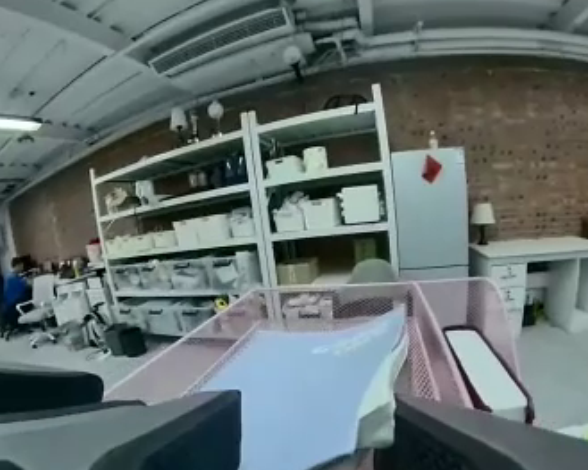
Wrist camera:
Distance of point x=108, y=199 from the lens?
2.629 m
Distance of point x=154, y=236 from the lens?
2.458 m
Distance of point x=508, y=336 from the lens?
0.228 m
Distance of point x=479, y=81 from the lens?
2.001 m
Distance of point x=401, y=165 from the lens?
1.785 m
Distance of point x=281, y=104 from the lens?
2.582 m
